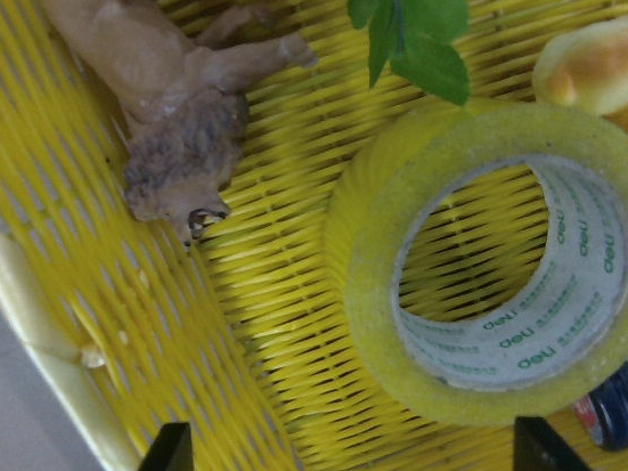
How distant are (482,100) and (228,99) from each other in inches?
3.29

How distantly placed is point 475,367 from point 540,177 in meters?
0.08

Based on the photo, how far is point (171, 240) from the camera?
0.20m

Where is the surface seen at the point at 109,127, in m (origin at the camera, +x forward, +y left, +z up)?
(0.180, 0.069, 0.037)

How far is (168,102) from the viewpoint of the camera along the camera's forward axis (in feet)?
0.52

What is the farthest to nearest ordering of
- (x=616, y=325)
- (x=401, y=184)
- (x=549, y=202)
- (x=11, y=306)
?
(x=549, y=202), (x=616, y=325), (x=401, y=184), (x=11, y=306)

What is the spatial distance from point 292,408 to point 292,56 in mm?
149

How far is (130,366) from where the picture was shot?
0.552ft

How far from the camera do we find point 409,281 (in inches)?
8.74

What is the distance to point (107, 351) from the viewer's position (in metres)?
0.16

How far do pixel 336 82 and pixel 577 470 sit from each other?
0.14 m

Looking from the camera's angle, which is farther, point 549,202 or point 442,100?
point 549,202

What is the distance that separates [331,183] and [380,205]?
1.75 inches

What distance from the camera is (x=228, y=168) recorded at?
17.1 cm

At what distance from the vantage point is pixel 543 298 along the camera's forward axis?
0.21m

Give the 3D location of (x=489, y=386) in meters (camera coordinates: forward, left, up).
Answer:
(0.183, -0.061, -0.052)

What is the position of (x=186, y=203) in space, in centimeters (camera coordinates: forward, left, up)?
(16.8, 4.1, 1.0)

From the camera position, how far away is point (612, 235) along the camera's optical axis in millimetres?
181

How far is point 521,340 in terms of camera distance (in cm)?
20.3

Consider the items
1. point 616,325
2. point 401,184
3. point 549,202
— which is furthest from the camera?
point 549,202

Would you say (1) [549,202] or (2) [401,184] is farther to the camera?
(1) [549,202]

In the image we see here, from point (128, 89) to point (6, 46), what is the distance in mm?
34

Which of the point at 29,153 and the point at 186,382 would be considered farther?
the point at 186,382
